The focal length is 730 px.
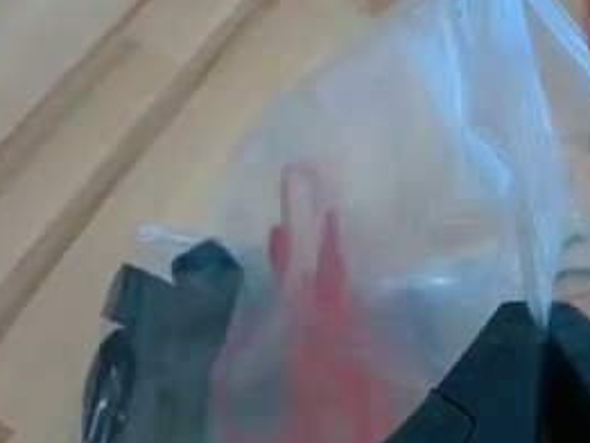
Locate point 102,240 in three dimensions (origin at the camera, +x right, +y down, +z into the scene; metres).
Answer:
(-0.077, 0.008, 0.326)

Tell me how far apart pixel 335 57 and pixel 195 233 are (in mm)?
115

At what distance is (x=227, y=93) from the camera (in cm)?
36.1

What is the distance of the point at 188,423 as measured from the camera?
0.244 metres

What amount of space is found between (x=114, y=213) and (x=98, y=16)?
114 millimetres

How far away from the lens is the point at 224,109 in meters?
0.357

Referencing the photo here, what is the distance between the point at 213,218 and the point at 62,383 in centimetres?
8.6

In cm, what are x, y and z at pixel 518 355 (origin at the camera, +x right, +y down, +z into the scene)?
(2.6, 1.6, 8.1)

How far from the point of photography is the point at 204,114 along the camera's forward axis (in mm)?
356

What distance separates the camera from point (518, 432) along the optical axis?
0.210 feet

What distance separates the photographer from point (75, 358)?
0.302m

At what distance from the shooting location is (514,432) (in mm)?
64

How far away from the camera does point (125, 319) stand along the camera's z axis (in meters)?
0.259

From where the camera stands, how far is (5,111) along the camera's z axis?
1.181 ft

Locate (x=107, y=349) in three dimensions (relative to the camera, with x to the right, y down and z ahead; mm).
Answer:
(-58, 41, 254)

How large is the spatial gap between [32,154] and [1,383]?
102 millimetres
